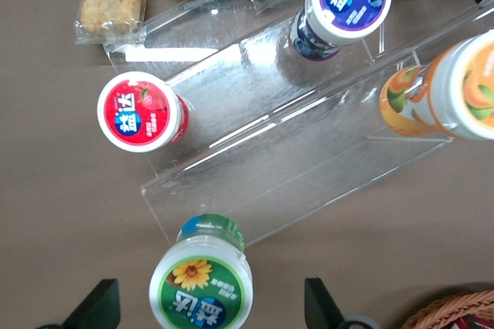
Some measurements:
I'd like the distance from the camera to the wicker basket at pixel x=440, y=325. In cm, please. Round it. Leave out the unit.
35
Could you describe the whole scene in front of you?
A clear plastic rack lies on a brown surface, with small white-rimmed containers in red, green, purple and orange on and around it. A wrapped, tan snack-like item is at the top left, and part of a woven basket shows at the bottom right. Two dark gripper fingers are visible along the bottom edge.
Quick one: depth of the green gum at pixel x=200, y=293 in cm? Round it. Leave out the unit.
16
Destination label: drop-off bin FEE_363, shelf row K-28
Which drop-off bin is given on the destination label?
Bin FEE_363
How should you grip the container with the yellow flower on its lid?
Grip it gently around its sides, below the white rim, so the lid stays shut and the container isn't squeezed.
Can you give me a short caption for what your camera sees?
Colorful lidded containers around a clear plastic rack on a brown surface.
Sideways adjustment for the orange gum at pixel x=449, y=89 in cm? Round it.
right 12
